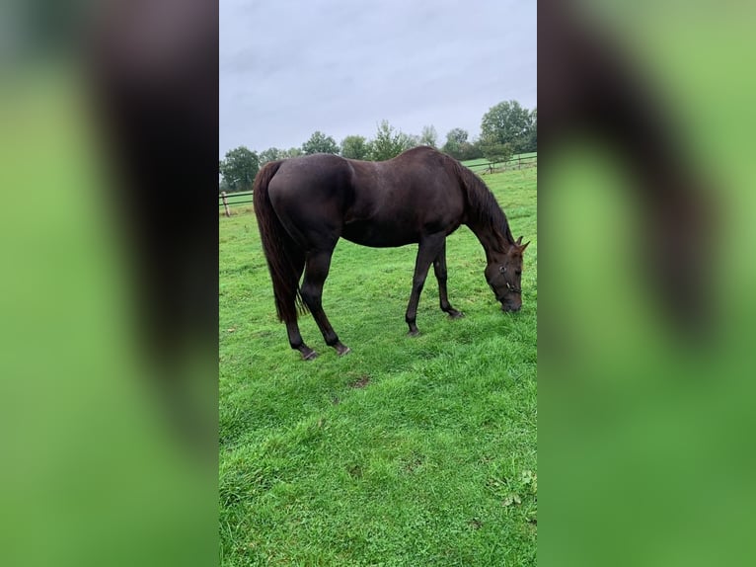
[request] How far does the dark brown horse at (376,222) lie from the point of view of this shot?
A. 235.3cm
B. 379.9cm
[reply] B
